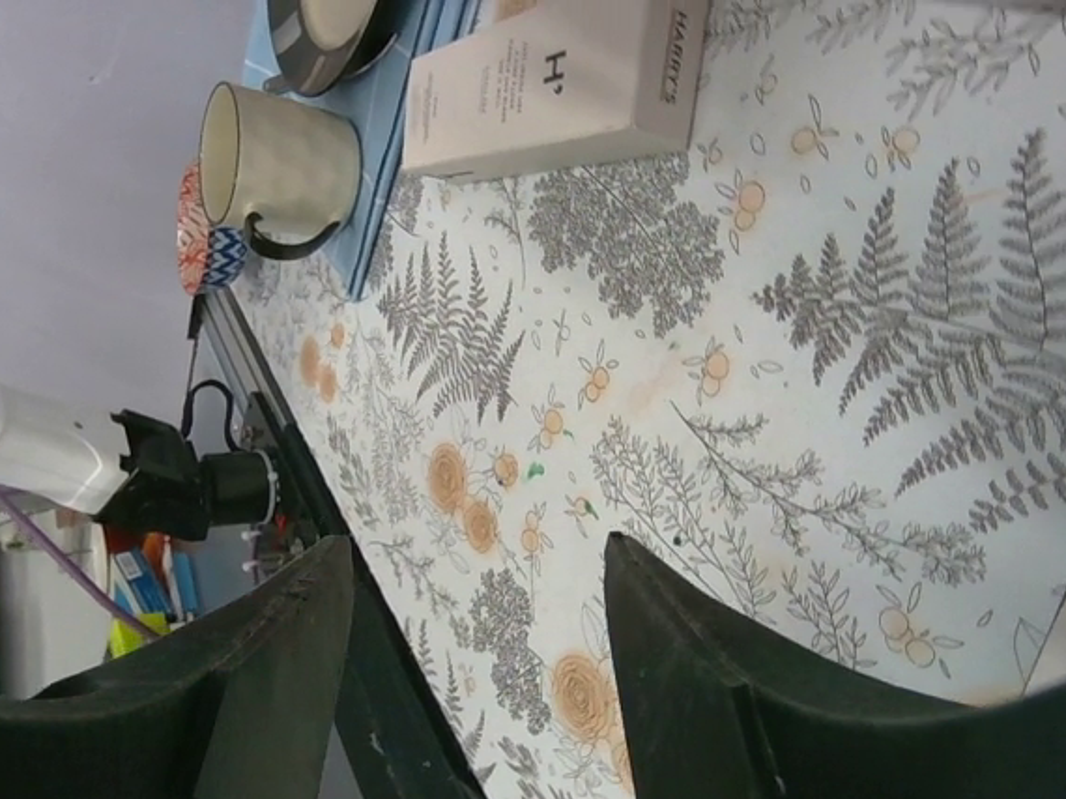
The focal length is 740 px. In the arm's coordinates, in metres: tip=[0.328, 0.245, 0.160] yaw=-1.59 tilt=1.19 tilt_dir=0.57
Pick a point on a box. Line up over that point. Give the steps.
Box: at (573, 83)
Spot straight below the gripper: (845, 521)
Error right in the image ≈ -0.083 m
Error up in the image ≈ 0.163 m
Image right, in the arm's axes = (cos(yaw), sin(yaw)) = (cos(-1.59), sin(-1.59)) = (-0.019, -1.000)
Image up, in the arm's axes = (-sin(yaw), cos(yaw)) = (1.000, -0.019)
Move = error right × image right + error up × image up = -0.083 × (-0.019, -1.000) + 0.163 × (1.000, -0.019) = (0.165, 0.080) m
Target = tip + move = (0.328, 0.245) + (0.165, 0.080) = (0.493, 0.325) m
Distance to move = √(0.165² + 0.080²) = 0.183 m
Lined up before the move (within 0.02 m)? 0.183 ≥ 0.02, so no
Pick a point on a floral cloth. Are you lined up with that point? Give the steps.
Floral cloth: at (777, 354)
Spot straight below the gripper: (845, 521)
Error right in the image ≈ -0.023 m
Error up in the image ≈ 0.056 m
Image right, in the arm's axes = (cos(yaw), sin(yaw)) = (cos(-1.59), sin(-1.59)) = (-0.019, -1.000)
Image up, in the arm's axes = (-sin(yaw), cos(yaw)) = (1.000, -0.019)
Move = error right × image right + error up × image up = -0.023 × (-0.019, -1.000) + 0.056 × (1.000, -0.019) = (0.056, 0.022) m
Target = tip + move = (0.328, 0.245) + (0.056, 0.022) = (0.384, 0.267) m
Distance to move = √(0.056² + 0.022²) = 0.060 m
Lined up (within 0.02 m)? 0.060 ≥ 0.02, so no
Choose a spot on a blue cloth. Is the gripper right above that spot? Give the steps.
Blue cloth: at (369, 101)
Spot straight below the gripper: (845, 521)
Error right in the image ≈ -0.310 m
Error up in the image ≈ 0.255 m
Image right, in the arm's axes = (cos(yaw), sin(yaw)) = (cos(-1.59), sin(-1.59)) = (-0.019, -1.000)
Image up, in the arm's axes = (-sin(yaw), cos(yaw)) = (1.000, -0.019)
Move = error right × image right + error up × image up = -0.310 × (-0.019, -1.000) + 0.255 × (1.000, -0.019) = (0.261, 0.305) m
Target = tip + move = (0.328, 0.245) + (0.261, 0.305) = (0.589, 0.550) m
Distance to move = √(0.261² + 0.305²) = 0.401 m
Lined up (within 0.02 m)? 0.401 ≥ 0.02, so no
